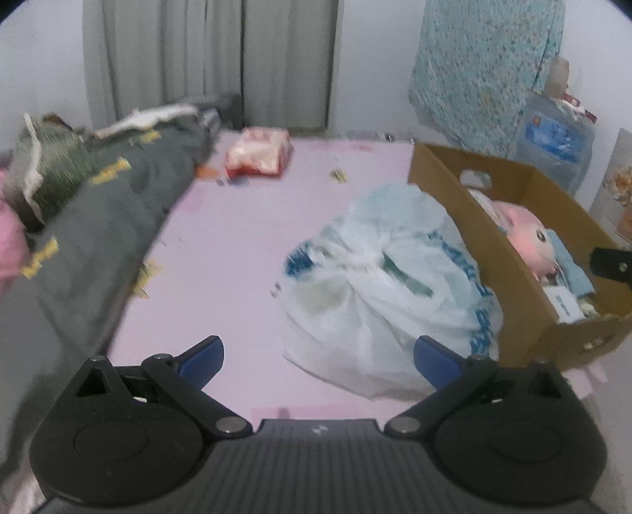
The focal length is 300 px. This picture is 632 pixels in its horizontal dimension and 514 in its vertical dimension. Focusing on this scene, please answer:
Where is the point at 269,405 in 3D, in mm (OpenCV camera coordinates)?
(-44, 121, 236)

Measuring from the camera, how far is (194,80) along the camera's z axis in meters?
1.953

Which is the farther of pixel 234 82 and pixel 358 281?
pixel 234 82

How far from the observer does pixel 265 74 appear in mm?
2021

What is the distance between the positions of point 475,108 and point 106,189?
5.420 feet

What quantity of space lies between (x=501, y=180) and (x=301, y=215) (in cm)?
41.0

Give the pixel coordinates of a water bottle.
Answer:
(553, 138)

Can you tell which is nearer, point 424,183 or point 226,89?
point 424,183

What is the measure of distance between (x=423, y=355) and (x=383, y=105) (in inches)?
92.65

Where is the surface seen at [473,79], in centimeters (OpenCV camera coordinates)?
(84.3, -102.6, 121.3)

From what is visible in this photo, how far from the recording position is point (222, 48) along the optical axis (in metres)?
1.812

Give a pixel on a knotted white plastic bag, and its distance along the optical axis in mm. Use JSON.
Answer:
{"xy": [379, 285], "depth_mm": 242}

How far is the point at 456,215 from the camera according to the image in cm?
33.9

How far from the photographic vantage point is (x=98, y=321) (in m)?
0.243

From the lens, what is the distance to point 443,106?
5.060 feet

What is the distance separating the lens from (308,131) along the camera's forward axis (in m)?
2.348

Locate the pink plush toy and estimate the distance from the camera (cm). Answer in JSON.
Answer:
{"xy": [529, 241], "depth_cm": 33.8}

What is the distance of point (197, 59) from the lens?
1.832 meters

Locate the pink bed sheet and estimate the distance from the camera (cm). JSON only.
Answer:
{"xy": [237, 245], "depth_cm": 39.4}

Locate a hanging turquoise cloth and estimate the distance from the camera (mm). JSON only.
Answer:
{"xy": [486, 67], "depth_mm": 1080}

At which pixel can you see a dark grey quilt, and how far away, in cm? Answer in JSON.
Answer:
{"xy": [103, 222], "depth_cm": 31.0}

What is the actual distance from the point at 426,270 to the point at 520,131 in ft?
3.037

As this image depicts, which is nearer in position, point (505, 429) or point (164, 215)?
point (505, 429)
